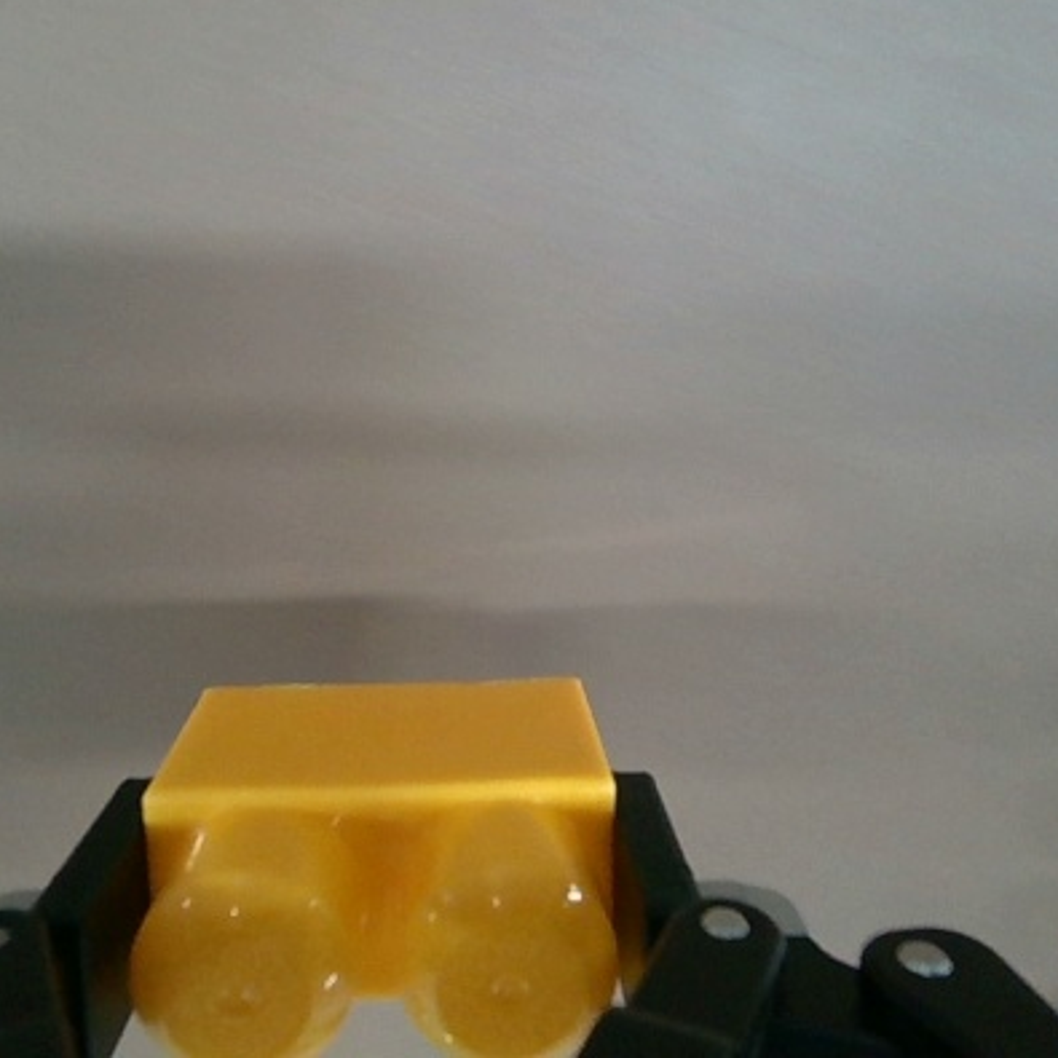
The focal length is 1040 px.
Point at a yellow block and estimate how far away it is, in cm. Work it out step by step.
Location: (389, 837)
Edges: (373, 687), (373, 995)
Size in pixels = 995 - 687 = 308 px
Real size ≈ 4.5 cm
Depth = focal length * real size / size in pixels = 1040 * 4.5 / 308 = 15.2 cm
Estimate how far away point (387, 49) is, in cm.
20.4
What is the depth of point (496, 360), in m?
0.221
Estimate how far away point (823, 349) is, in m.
0.228
